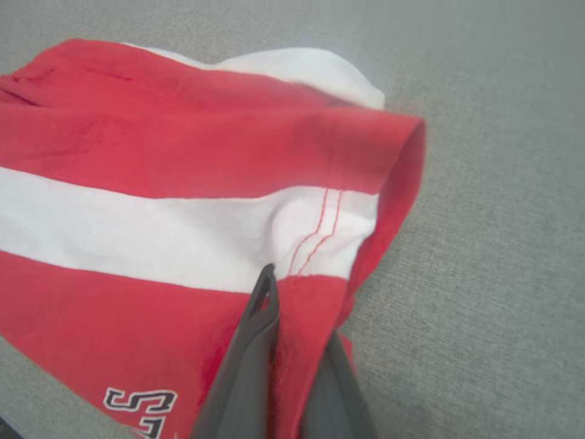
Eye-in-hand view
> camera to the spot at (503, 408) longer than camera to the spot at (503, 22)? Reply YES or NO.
NO
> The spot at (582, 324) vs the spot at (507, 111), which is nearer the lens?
spot at (582, 324)
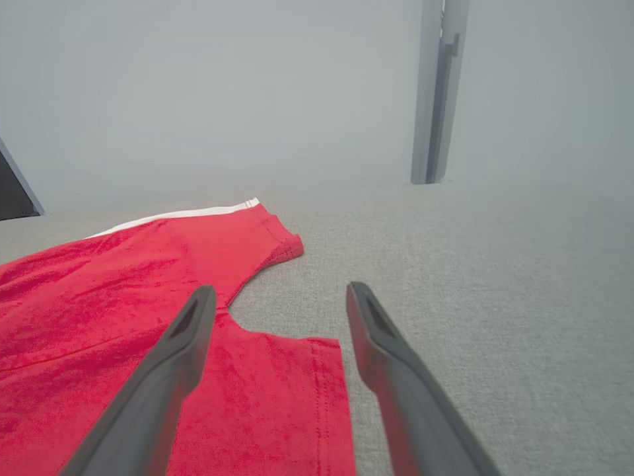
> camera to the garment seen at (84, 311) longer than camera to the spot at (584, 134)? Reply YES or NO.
NO
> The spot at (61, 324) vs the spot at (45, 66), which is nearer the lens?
spot at (61, 324)
